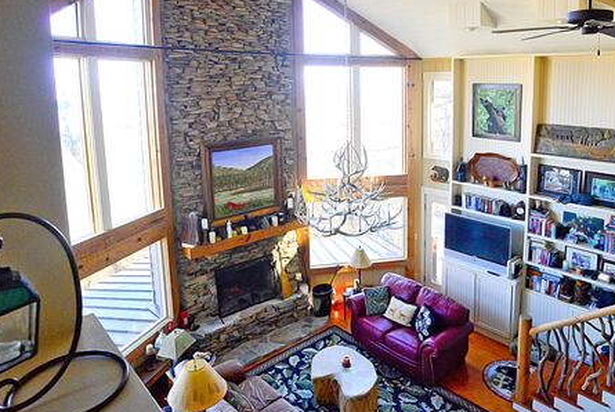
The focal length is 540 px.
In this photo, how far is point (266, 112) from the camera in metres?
8.01

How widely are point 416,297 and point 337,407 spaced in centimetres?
197

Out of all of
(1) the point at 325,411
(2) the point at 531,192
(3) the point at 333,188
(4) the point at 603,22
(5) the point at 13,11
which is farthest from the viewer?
(2) the point at 531,192

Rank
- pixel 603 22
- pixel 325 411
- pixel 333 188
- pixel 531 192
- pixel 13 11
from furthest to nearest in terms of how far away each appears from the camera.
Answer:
pixel 531 192, pixel 325 411, pixel 333 188, pixel 603 22, pixel 13 11

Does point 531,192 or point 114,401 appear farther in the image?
point 531,192

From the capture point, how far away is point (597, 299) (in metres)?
7.02

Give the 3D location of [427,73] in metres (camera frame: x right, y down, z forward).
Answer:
(1.99, -2.18, 8.82)

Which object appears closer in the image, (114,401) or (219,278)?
(114,401)

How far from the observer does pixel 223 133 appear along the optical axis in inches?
299

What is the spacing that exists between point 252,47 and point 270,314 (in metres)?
3.92

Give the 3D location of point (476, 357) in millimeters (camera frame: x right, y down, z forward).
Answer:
(2390, 2141, 7575)

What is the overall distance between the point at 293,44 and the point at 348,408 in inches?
204

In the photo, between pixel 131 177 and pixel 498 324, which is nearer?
pixel 131 177

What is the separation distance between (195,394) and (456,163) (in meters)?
5.69

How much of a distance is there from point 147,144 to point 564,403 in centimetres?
568

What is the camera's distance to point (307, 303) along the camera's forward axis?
8.74 metres

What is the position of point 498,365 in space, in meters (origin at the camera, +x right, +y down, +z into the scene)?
(2.62, 2.19, 7.32)

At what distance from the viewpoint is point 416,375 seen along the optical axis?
22.8ft

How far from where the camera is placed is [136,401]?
1.12m

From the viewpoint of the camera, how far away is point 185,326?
746cm

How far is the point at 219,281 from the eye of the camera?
788cm

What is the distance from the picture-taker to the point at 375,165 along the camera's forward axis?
9191 mm

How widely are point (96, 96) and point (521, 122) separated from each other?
5618mm
